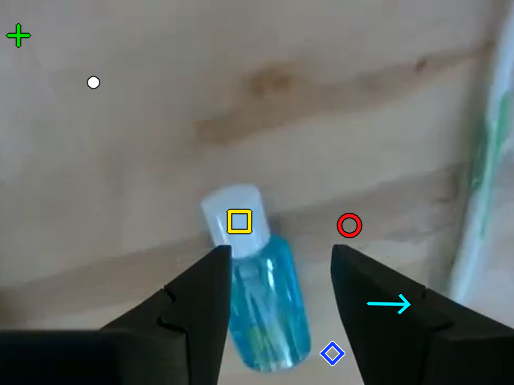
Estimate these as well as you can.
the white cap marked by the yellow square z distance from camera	0.131 metres
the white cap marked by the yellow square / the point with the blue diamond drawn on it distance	0.113 metres
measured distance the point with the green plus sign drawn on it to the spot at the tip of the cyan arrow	0.137 metres
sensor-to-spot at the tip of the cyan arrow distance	0.068 metres
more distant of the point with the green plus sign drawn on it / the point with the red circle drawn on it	The point with the red circle drawn on it
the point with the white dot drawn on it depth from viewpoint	0.119 metres
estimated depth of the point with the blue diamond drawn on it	0.194 metres
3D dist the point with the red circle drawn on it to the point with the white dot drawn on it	0.118 metres
